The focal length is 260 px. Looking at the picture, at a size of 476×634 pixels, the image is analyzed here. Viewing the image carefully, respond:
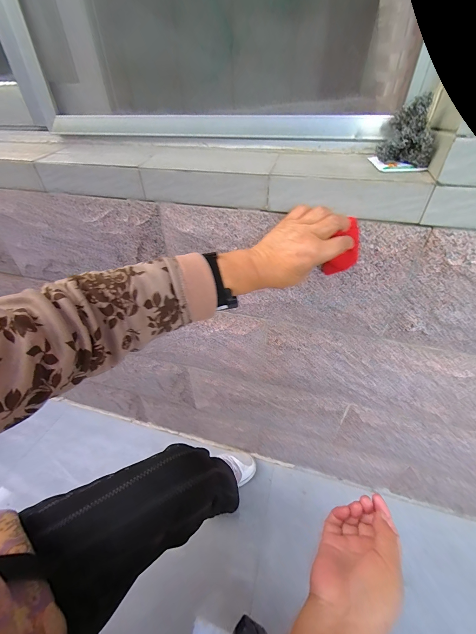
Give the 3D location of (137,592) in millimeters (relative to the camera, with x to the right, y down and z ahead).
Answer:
(-239, 654, 611)

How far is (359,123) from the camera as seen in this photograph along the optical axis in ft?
1.228

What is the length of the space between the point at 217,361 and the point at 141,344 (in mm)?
314

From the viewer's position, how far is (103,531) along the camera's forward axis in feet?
1.125

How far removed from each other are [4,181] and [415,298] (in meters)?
0.728

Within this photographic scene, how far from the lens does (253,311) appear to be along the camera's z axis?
49.1cm

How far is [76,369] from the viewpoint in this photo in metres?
0.255

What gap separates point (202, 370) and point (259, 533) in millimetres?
502

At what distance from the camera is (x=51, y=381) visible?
223mm

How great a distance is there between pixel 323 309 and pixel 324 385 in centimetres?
20.1

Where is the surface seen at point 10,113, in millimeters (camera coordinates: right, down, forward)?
(-493, -441, 559)

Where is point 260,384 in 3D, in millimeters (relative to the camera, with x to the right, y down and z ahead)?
(55, 163, 625)

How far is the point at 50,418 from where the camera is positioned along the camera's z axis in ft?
2.991

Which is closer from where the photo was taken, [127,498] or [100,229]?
[127,498]

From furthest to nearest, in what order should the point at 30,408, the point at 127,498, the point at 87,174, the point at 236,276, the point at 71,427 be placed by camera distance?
the point at 71,427
the point at 87,174
the point at 127,498
the point at 236,276
the point at 30,408

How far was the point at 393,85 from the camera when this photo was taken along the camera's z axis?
18.73 inches

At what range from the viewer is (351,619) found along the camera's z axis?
0.704 feet

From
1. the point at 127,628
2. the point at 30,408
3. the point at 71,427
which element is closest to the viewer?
the point at 30,408

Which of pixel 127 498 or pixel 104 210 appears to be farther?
pixel 104 210

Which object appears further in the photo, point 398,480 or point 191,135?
point 398,480

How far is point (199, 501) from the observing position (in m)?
0.380

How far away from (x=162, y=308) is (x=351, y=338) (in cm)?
34.4

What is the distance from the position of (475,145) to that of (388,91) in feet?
1.051
